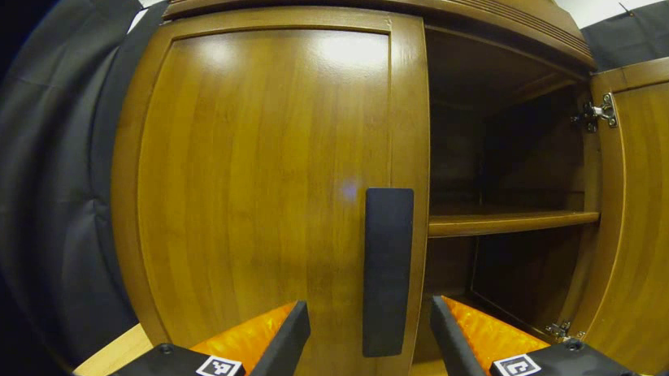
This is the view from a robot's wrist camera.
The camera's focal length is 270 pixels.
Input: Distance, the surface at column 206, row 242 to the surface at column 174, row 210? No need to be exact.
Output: 4 cm
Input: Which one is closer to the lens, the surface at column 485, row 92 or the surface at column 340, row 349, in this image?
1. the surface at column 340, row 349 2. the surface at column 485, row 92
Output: 1
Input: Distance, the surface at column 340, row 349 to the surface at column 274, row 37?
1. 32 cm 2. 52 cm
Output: 1
